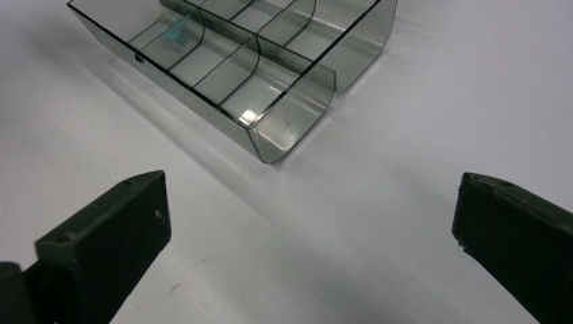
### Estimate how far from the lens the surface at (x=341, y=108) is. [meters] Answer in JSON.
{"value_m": 0.177}

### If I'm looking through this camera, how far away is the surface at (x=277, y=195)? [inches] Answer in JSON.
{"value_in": 6.2}

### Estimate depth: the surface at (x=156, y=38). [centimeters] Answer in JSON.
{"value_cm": 23.9}

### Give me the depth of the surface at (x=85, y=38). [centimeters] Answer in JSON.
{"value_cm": 25.9}

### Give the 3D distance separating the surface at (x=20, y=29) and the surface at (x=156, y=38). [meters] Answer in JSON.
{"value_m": 0.159}

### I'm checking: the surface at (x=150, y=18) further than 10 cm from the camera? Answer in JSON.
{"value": true}

